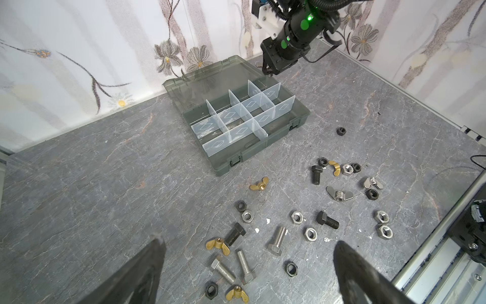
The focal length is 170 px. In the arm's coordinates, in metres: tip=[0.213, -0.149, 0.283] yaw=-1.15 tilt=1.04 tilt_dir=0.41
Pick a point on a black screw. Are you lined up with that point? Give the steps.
Black screw: pixel (235, 234)
Spot straight below the gripper: (246, 262)
Gap right in the picture ≈ -0.021 m
Gap up in the picture ≈ 0.044 m
Picture right, in the arm's axes = (cos(yaw), sin(yaw)) = (cos(-1.15), sin(-1.15)) = (0.408, -0.913)
Picture up, in the arm's axes = (-sin(yaw), cos(yaw)) = (0.913, 0.408)
Move = gap right * picture right + gap up * picture up = -0.021 * (0.408, -0.913) + 0.044 * (0.913, 0.408) = (0.032, 0.037) m
New position = tip + move = (0.213, -0.149) + (0.032, 0.037) = (0.245, -0.112) m
Length of the move = sqrt(0.032^2 + 0.037^2) = 0.049 m
Lined up (within 0.02 m)? 0.049 >= 0.02, so no
